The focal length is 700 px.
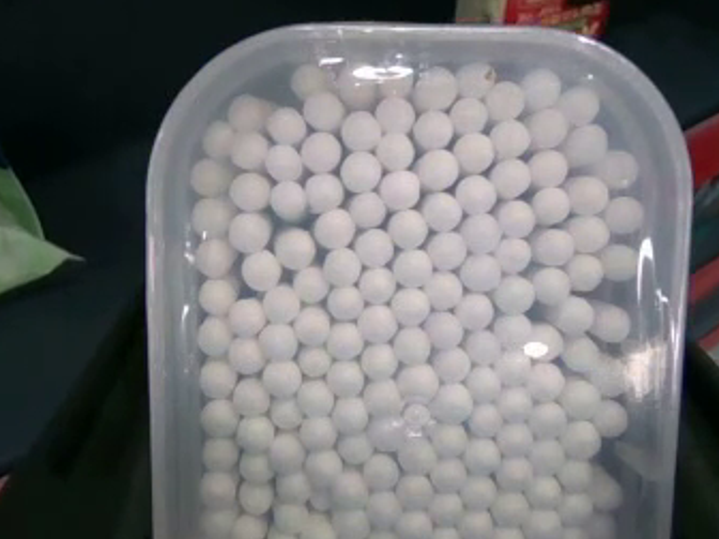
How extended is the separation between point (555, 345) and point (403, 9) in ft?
1.344

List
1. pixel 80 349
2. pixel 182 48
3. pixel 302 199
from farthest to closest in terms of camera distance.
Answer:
pixel 182 48 → pixel 80 349 → pixel 302 199

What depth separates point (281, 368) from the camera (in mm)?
107

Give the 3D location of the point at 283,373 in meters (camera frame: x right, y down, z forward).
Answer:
(-0.011, 0.016, 0.107)

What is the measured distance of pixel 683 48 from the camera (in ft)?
1.574

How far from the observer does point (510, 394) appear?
10.7 cm

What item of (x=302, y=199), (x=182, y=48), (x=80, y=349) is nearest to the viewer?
(x=302, y=199)

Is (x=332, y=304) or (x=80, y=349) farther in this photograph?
(x=80, y=349)

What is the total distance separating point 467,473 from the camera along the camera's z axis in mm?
107

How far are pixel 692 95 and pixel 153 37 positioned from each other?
0.337 m

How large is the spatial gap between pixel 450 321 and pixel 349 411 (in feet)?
0.067

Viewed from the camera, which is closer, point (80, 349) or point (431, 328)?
point (431, 328)

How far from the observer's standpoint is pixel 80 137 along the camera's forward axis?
1.241 ft

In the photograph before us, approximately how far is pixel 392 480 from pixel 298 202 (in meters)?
0.044

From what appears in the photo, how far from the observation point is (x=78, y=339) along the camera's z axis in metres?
0.309

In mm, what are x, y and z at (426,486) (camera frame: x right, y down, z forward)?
(10, 33, 107)

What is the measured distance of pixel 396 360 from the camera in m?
0.108

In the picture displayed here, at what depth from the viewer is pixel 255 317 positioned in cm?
10.6

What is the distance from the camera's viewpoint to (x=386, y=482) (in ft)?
0.350

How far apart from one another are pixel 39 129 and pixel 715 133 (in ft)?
1.325

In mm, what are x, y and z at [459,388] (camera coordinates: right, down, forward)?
(15, 18, 108)

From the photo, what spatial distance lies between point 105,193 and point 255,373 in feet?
0.923
